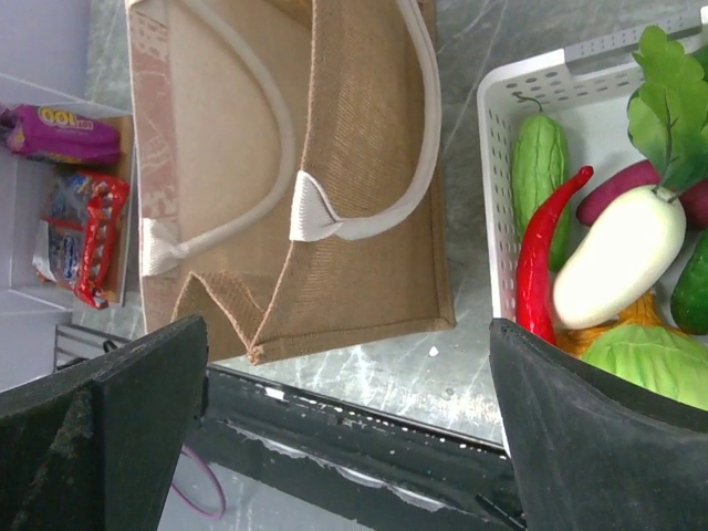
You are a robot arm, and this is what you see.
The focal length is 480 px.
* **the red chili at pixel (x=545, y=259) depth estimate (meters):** 0.358
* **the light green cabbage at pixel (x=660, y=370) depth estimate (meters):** 0.273
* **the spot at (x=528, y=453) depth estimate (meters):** 0.110
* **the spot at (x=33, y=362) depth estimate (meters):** 0.839
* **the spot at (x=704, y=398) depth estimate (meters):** 0.262
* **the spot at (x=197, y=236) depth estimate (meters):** 0.331
